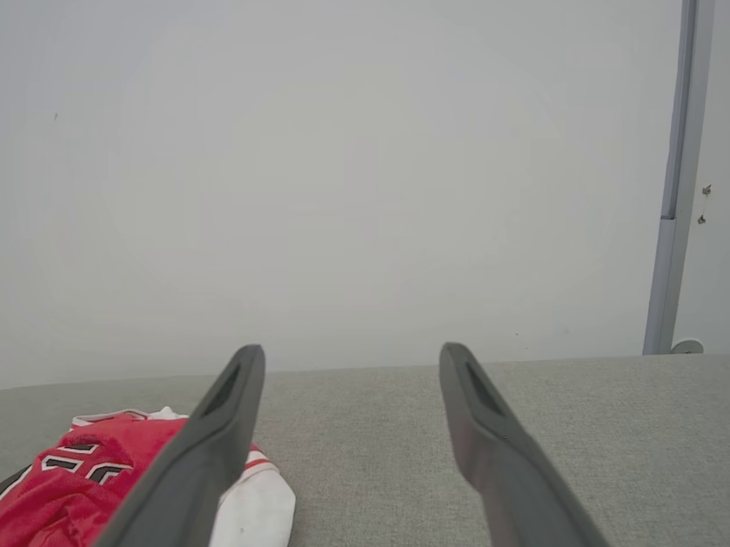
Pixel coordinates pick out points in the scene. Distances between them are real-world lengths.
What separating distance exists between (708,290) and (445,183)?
414 mm

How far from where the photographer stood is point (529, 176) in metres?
0.539

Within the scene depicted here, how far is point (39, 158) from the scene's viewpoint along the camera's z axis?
58.5cm

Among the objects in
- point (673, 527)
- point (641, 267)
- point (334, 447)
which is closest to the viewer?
point (673, 527)

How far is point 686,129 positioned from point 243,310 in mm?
633

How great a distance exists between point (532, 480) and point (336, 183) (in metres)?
0.517

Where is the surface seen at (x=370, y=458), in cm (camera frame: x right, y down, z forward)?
(0.4, 14.4, 33.4)

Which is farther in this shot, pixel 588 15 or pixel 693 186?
pixel 693 186

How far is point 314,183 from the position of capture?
56.2cm

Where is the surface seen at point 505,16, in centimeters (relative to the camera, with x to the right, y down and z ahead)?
(15.5, -28.3, 48.5)

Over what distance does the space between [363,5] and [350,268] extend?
1.031ft

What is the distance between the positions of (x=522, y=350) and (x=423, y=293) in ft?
0.525

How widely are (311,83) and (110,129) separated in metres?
0.282

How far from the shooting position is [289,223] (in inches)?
22.91

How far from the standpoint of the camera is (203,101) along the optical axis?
1.778 feet

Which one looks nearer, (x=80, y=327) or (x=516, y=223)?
(x=516, y=223)

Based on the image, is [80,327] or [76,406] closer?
[76,406]

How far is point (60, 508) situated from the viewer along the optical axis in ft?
0.803

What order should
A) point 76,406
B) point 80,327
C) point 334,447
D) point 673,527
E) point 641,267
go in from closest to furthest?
point 673,527, point 334,447, point 76,406, point 641,267, point 80,327

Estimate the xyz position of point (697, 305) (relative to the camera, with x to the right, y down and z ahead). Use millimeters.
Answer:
(476, 46, 633)

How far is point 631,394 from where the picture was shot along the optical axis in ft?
1.267

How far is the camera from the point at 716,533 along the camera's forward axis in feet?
0.817

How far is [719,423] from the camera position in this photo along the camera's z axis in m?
0.337
